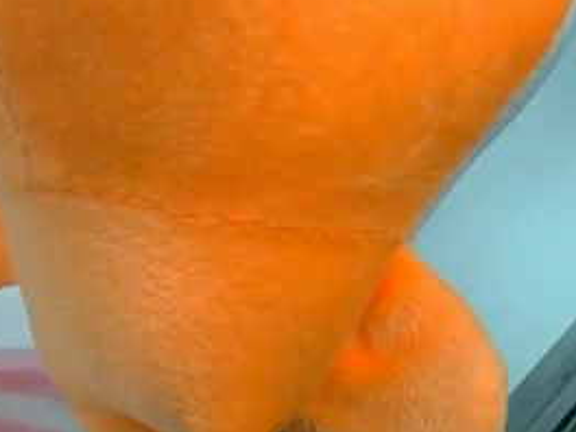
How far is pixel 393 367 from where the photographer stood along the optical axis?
128 millimetres

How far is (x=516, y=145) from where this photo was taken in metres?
0.456

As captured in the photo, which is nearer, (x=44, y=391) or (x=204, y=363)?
(x=204, y=363)

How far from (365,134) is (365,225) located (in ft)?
0.046

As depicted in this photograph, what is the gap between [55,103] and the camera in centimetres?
9.6

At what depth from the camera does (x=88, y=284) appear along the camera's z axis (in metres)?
0.107

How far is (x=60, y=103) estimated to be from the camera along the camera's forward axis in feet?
0.316

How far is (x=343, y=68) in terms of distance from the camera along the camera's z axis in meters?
0.094

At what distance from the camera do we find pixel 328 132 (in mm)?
97

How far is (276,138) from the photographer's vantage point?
0.097 metres

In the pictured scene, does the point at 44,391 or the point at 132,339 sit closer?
the point at 132,339

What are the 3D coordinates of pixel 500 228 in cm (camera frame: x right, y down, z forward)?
(10.7, 0.7, 43.5)

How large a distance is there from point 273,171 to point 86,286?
2.9 cm

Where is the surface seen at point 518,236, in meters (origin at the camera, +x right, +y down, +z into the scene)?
(0.116, 0.011, 0.437)

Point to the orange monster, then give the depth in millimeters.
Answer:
(243, 92), 94 millimeters

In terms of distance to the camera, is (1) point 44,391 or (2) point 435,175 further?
(1) point 44,391

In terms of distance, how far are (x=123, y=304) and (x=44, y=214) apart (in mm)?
14
